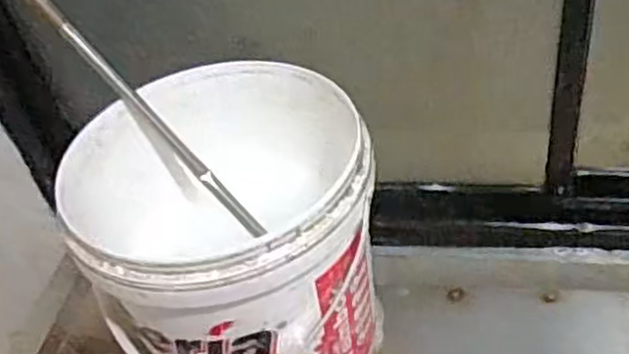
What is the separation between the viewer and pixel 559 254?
3.134 ft

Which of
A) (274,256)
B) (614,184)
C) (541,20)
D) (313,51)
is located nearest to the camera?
(274,256)

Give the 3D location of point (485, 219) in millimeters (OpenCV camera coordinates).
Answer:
(229, 57, 969)

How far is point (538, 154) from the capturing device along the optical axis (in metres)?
0.890

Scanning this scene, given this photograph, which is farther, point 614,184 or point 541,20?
point 614,184

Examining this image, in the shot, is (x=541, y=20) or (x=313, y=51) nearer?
(x=541, y=20)

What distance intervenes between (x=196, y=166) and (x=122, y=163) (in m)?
0.081

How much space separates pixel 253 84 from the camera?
0.862 m

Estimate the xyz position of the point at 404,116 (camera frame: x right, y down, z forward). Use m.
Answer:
(0.110, -0.074, 0.893)

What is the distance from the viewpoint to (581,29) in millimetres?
764

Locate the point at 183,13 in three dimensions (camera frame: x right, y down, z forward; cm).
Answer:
(-14.5, -18.2, 83.7)

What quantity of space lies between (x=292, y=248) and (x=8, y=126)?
0.533m

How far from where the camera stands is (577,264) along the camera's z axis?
934mm

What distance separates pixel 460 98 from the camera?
0.860 metres

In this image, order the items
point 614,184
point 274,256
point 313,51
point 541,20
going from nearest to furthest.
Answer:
point 274,256
point 541,20
point 313,51
point 614,184

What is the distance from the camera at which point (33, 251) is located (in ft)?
3.946

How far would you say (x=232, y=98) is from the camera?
34.04 inches

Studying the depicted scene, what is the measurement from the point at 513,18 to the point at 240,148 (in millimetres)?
345

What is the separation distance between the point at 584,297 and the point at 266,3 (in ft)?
1.693

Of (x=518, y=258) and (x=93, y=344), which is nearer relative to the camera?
(x=93, y=344)

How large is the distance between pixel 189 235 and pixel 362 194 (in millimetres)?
309

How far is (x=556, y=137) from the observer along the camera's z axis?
2.867ft

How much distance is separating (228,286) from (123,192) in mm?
264
